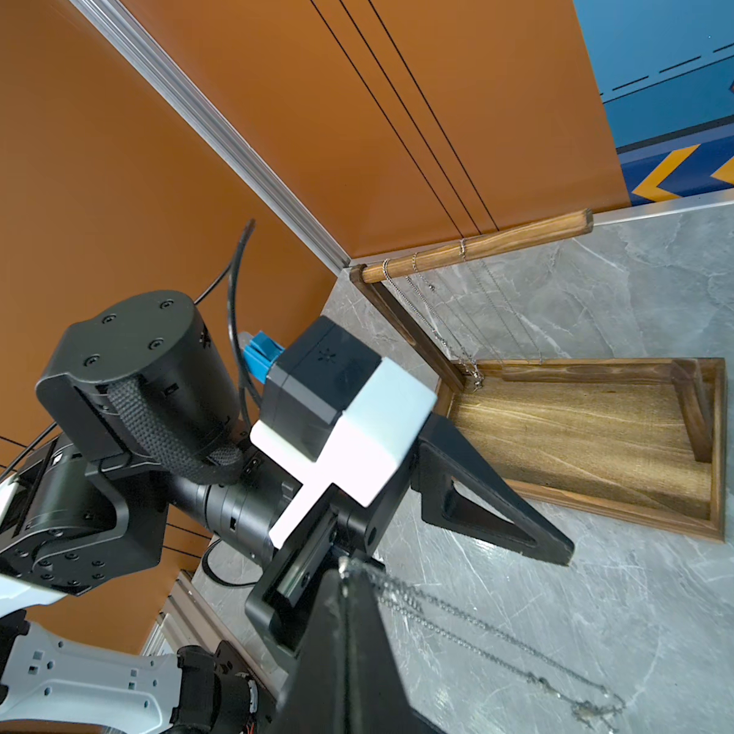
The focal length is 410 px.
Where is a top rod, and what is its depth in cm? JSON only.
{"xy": [477, 245], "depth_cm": 35.3}
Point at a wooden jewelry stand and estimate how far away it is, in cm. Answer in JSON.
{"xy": [597, 438], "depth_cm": 44.8}
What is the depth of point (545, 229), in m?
0.312
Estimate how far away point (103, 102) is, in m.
0.706
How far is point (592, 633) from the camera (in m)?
0.373
